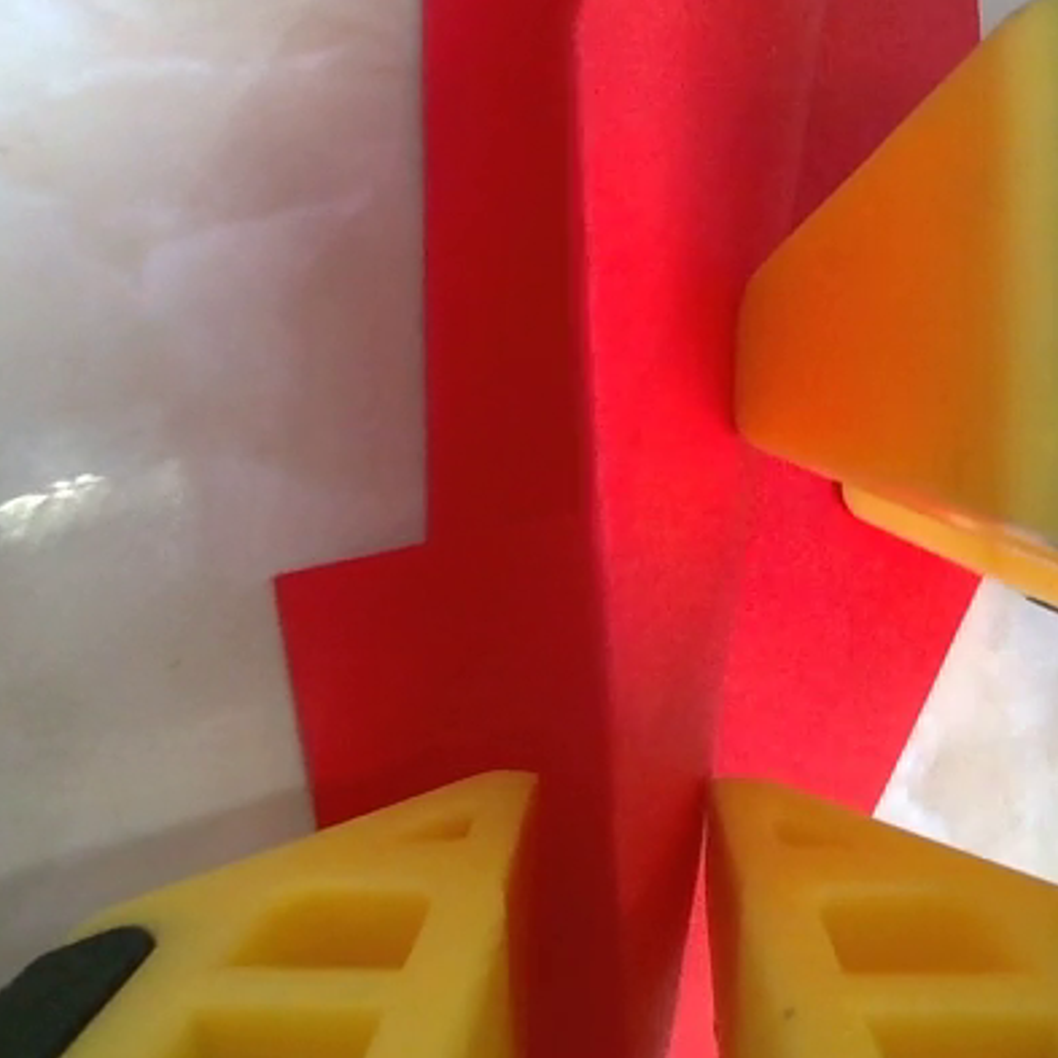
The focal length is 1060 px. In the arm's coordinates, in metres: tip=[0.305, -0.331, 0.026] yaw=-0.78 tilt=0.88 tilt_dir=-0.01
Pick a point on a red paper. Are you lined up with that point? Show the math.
Red paper: at (642, 30)
Where the gripper would land if it went straight down: (629, 823)
Offset right in the image ≈ -0.004 m
Offset up in the image ≈ 0.071 m
Image right, in the arm's axes = (cos(yaw), sin(yaw)) = (cos(-0.78), sin(-0.78)) = (0.711, -0.703)
Image up, in the arm's axes = (-sin(yaw), cos(yaw)) = (0.703, 0.711)
Move = offset right × image right + offset up × image up = -0.004 × (0.711, -0.703) + 0.071 × (0.703, 0.711) = (0.047, 0.053) m
Target = tip + move = (0.305, -0.331) + (0.047, 0.053) = (0.352, -0.278) m
Length of the move = √(0.047² + 0.053²) = 0.071 m
Lined up (within 0.02 m)? 0.071 ≥ 0.02, so no
